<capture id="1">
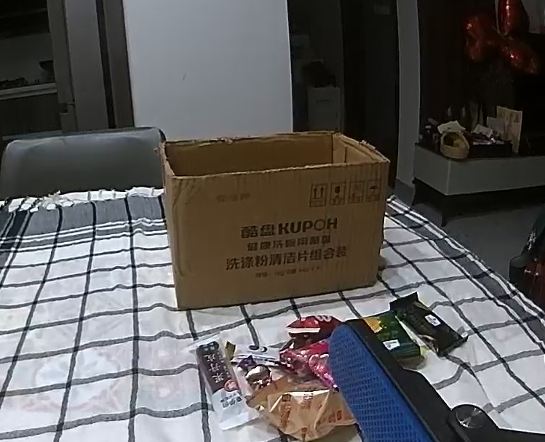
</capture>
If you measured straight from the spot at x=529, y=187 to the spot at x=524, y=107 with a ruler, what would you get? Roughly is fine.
About 521 millimetres.
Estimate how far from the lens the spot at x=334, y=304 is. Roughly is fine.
About 489 millimetres.
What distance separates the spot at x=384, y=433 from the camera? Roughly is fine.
About 88 millimetres.
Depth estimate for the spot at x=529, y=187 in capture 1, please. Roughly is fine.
About 2649 millimetres.
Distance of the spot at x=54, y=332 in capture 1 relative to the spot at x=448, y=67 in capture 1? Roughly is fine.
About 2757 millimetres.
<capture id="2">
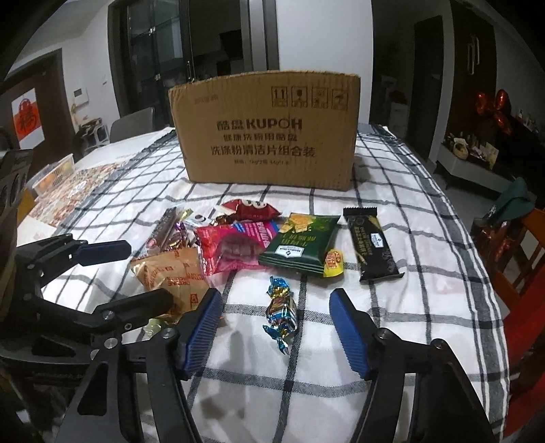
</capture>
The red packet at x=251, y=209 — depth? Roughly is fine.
About 199 millimetres.
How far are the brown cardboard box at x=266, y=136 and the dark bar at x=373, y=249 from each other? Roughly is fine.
About 171 millimetres.
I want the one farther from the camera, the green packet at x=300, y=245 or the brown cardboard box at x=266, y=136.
The brown cardboard box.
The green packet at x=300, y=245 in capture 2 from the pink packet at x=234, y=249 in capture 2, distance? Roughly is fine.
About 54 millimetres.
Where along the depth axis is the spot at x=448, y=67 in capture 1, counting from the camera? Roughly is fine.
About 2560 millimetres.
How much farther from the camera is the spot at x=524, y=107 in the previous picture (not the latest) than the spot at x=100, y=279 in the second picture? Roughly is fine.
2479 millimetres.
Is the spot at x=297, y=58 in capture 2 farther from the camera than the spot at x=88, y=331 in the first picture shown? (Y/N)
Y.
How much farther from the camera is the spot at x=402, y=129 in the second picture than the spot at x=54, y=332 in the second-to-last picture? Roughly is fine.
2223 millimetres.
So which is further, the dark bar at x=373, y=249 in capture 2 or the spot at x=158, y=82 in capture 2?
The spot at x=158, y=82 in capture 2.
